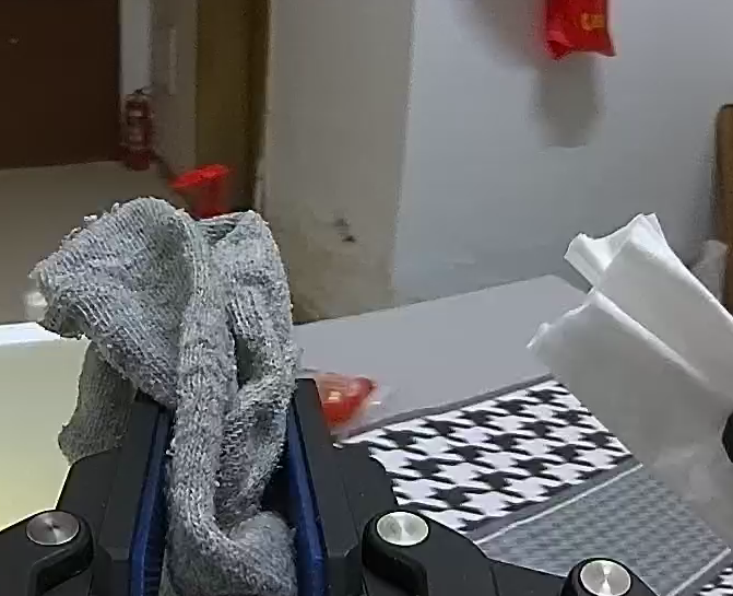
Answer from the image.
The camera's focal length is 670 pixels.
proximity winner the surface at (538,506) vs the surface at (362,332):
The surface at (538,506)
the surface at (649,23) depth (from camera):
174.3 centimetres
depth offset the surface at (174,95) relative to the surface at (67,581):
305.9 centimetres
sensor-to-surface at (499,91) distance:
155.9 centimetres
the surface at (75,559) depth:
7.4 centimetres
